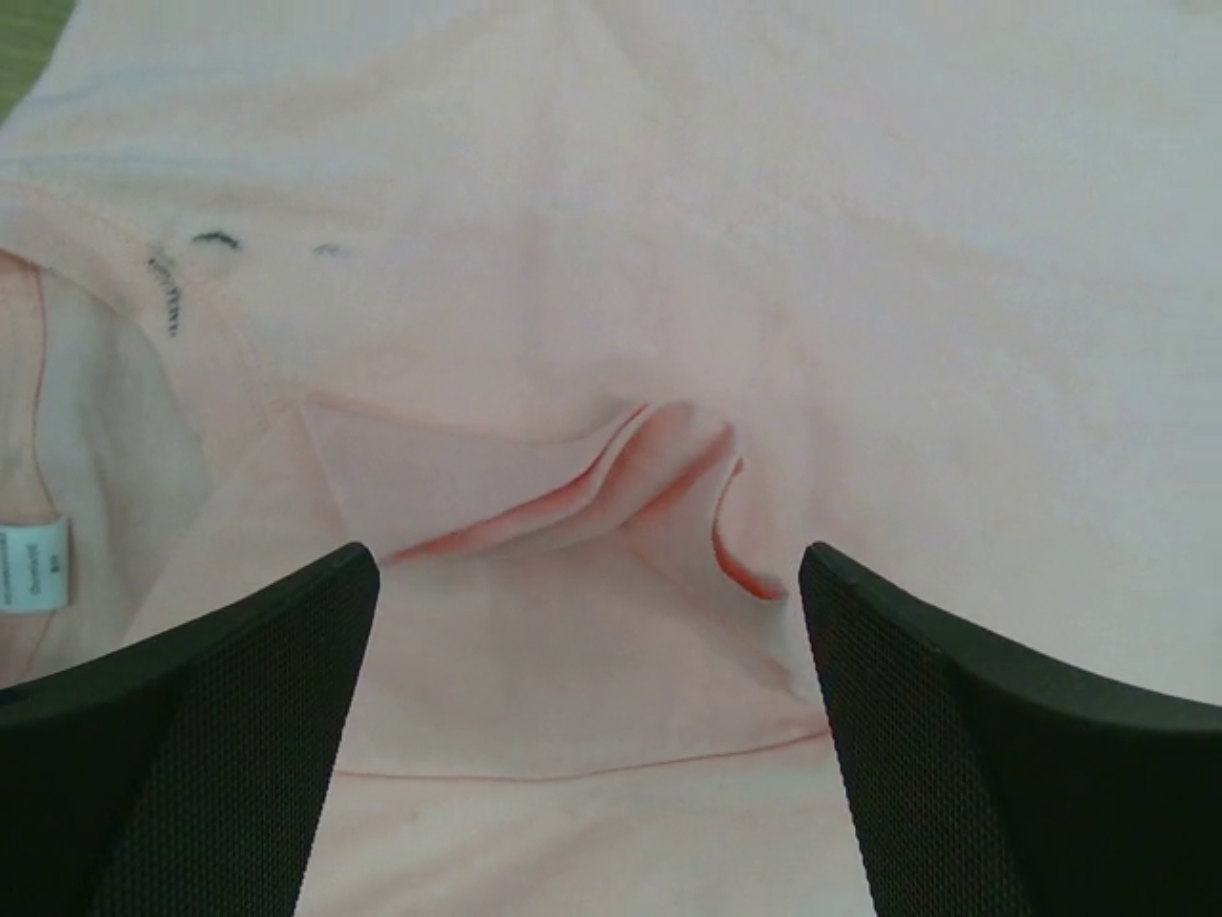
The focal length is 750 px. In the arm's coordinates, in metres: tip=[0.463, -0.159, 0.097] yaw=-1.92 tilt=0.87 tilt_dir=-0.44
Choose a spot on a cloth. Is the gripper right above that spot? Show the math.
Cloth: at (587, 306)
Going straight down, the gripper lands at: (567, 528)
Gap right in the image ~ 0.006 m
Gap up in the image ~ 0.066 m
Image right, in the arm's axes = (cos(yaw), sin(yaw)) = (cos(-1.92), sin(-1.92)) = (-0.342, -0.940)
Image up, in the arm's axes = (-sin(yaw), cos(yaw)) = (0.940, -0.342)
Move = gap right * image right + gap up * image up = 0.006 * (-0.342, -0.940) + 0.066 * (0.940, -0.342) = (0.060, -0.028) m
New position = tip + move = (0.463, -0.159) + (0.060, -0.028) = (0.523, -0.187) m
Distance to move = sqrt(0.060**2 + (-0.028)**2) = 0.066 m
Lined up (within 0.02 m)? 0.066 >= 0.02, so no
